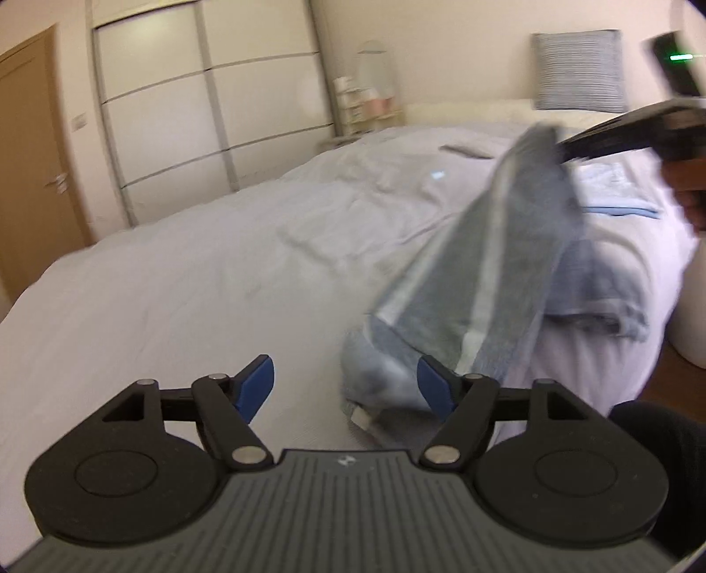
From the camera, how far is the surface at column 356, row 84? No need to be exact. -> ~183 centimeters.
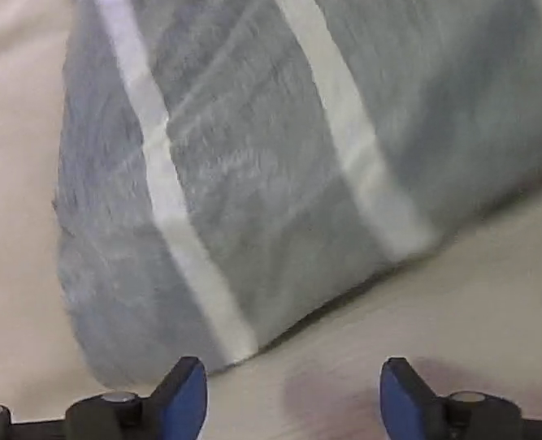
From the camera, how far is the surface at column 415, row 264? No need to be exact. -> ~16 centimeters.
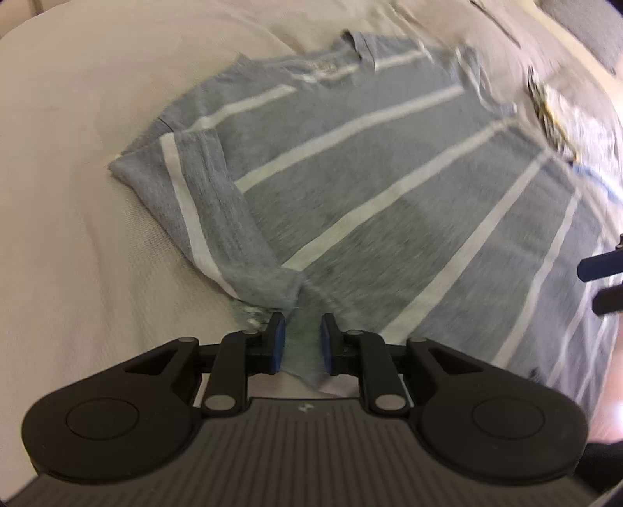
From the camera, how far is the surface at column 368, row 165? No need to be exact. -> ~24 centimeters.
